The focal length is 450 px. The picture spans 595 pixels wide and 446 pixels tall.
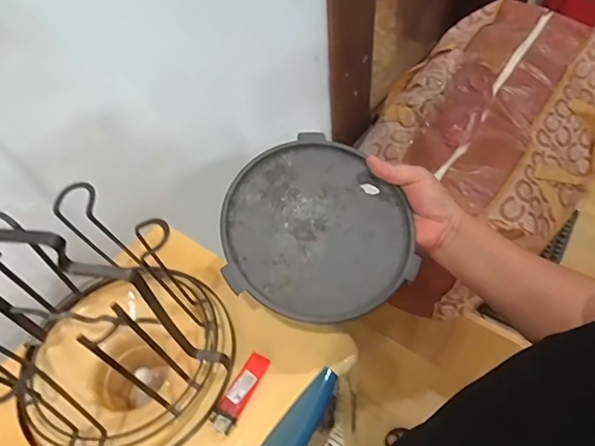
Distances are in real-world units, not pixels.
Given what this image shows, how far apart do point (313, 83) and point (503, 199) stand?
42.5 centimetres

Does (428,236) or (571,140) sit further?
(571,140)

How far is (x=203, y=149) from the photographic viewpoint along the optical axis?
2.771 ft

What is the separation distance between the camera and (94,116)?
536 mm

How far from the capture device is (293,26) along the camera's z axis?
2.574ft

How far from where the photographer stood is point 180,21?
2.477 feet

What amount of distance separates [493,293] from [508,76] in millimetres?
768

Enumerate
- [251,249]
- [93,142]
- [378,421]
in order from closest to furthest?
[251,249] → [93,142] → [378,421]

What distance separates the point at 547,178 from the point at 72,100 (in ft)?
2.754

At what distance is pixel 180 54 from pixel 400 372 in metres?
1.072

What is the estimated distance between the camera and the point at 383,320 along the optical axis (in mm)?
1432

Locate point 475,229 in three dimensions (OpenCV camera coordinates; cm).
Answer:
(17.7, 0.7, 43.5)

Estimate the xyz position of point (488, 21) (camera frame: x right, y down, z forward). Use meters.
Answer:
(0.502, -0.533, 1.148)

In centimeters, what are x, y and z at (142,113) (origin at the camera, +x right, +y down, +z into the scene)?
(-26.1, -18.7, 78.9)

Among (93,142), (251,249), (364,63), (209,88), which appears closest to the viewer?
(251,249)

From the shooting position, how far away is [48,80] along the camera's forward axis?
482 mm

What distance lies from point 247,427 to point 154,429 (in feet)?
0.272

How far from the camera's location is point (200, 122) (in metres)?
0.831

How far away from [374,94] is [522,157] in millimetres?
1352

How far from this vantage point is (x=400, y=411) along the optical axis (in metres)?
1.307

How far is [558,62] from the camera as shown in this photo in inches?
42.68

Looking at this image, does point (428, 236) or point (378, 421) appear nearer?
point (428, 236)
